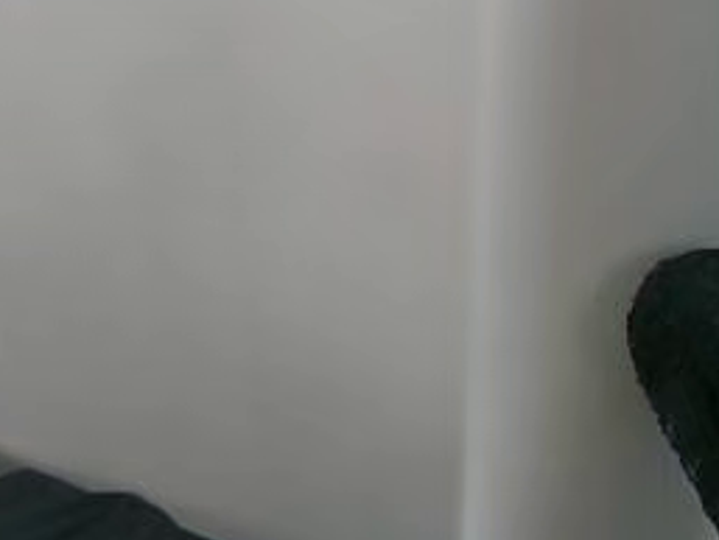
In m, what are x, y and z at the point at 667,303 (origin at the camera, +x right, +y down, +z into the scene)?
(0.025, 0.003, 0.098)

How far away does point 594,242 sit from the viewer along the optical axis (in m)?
0.107

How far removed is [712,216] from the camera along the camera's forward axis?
107 mm

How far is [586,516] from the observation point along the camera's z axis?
0.367ft

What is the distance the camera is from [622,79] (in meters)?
0.103

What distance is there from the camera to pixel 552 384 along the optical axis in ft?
0.358

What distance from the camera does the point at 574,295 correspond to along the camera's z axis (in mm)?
108

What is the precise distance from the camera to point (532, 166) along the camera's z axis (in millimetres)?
107

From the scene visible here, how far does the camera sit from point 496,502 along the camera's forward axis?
0.375 feet

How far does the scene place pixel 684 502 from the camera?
0.111 metres
